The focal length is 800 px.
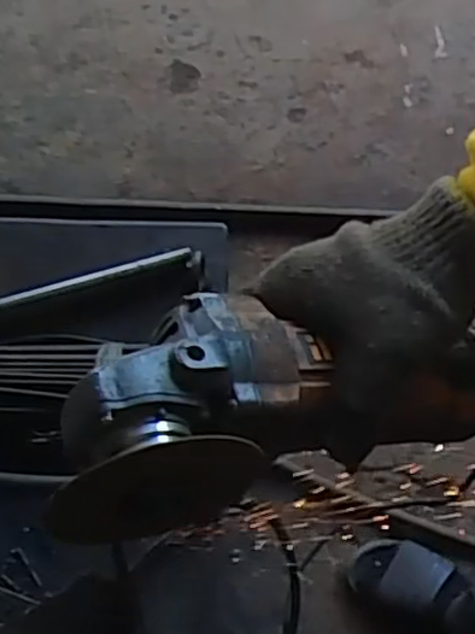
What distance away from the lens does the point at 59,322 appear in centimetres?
69.9

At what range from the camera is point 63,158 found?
1.371 m

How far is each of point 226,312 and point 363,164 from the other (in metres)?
1.084

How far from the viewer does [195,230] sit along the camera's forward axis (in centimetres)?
73.5

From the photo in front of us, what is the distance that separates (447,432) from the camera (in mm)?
413

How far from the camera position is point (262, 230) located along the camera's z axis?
1.289 metres

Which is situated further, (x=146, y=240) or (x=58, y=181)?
(x=58, y=181)

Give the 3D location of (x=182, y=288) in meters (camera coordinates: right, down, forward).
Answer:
(-0.048, -0.025, 0.707)

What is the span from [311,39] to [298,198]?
35.9 cm

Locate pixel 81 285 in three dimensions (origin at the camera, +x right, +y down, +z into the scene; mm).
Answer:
(-136, -27, 701)

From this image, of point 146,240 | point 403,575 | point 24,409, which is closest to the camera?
point 24,409

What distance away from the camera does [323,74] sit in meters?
1.465

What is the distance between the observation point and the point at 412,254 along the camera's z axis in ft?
1.174

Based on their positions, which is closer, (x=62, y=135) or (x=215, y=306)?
(x=215, y=306)

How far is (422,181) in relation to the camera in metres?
1.361

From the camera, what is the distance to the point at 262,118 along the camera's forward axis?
141.6 centimetres

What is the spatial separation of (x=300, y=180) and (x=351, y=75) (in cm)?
24.8

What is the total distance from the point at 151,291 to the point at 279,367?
38.3 centimetres

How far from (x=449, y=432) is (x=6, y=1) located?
4.612 feet

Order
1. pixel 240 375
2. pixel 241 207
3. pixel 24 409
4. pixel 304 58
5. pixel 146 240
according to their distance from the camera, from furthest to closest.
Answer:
pixel 304 58
pixel 241 207
pixel 146 240
pixel 24 409
pixel 240 375

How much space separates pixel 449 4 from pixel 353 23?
19.7 centimetres

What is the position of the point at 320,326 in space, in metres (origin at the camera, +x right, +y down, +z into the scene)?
(0.037, 0.004, 0.361)
